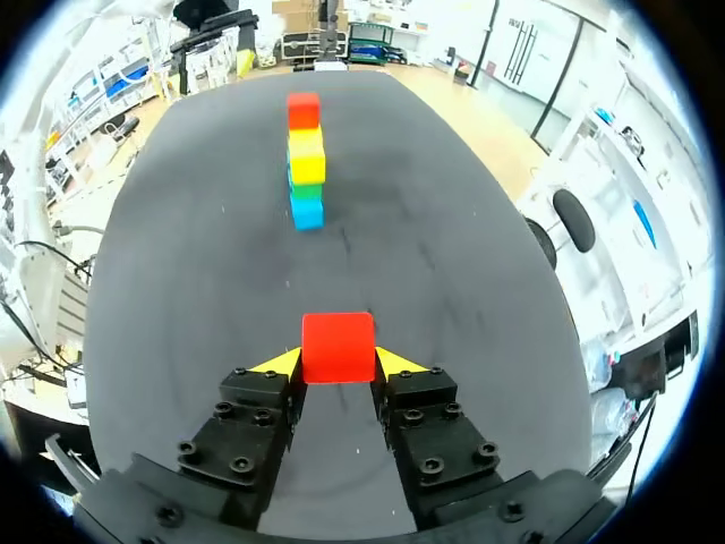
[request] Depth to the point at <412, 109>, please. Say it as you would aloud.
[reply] Four hundred thirty-five millimetres.
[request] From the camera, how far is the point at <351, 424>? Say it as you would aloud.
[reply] One hundred seventy-one millimetres.
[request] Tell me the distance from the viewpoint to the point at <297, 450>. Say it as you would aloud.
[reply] One hundred fifty-six millimetres.
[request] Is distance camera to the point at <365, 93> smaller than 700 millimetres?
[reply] Yep.
